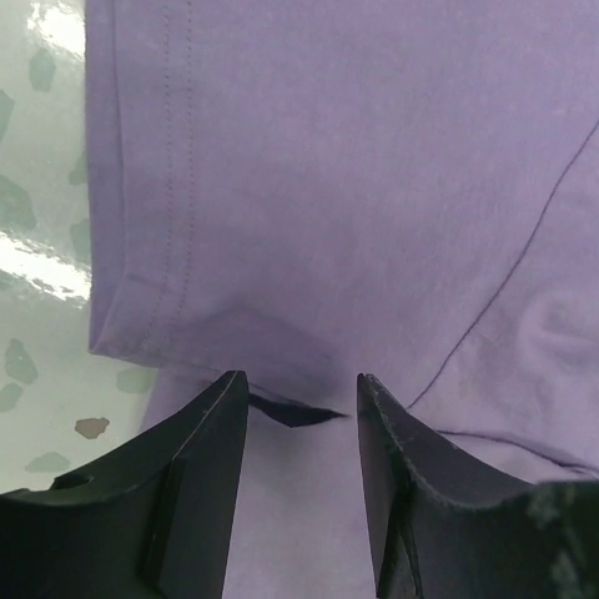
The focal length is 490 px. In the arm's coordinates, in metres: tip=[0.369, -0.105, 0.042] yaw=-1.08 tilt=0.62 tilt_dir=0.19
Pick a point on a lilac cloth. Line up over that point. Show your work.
Lilac cloth: pixel (451, 199)
Where the gripper would land: (286, 350)
Error right in the picture ≈ 0.061 m
Error up in the picture ≈ 0.054 m
Picture right, in the arm's axes = (cos(yaw), sin(yaw)) = (cos(-1.08), sin(-1.08)) = (0.471, -0.882)
Picture up, in the arm's axes = (-sin(yaw), cos(yaw)) = (0.882, 0.471)
Move = error right · picture right + error up · picture up = 0.061 · (0.471, -0.882) + 0.054 · (0.882, 0.471) = (0.076, -0.028) m
New position = tip + move = (0.369, -0.105) + (0.076, -0.028) = (0.445, -0.133) m
Length of the move = √(0.076² + (-0.028)²) = 0.081 m
Lined up before the move (within 0.02 m)? 0.081 ≥ 0.02, so no
